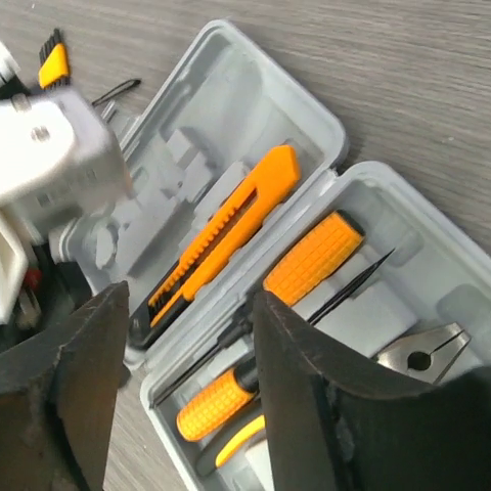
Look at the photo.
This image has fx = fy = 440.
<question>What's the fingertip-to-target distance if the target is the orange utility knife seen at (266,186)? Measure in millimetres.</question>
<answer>About 102 mm.</answer>
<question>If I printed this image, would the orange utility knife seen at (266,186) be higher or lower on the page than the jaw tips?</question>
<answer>Higher.</answer>
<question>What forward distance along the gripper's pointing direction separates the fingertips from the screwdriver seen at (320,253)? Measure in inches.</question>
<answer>About 2.0 in.</answer>
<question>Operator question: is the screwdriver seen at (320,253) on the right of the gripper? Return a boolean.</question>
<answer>True</answer>
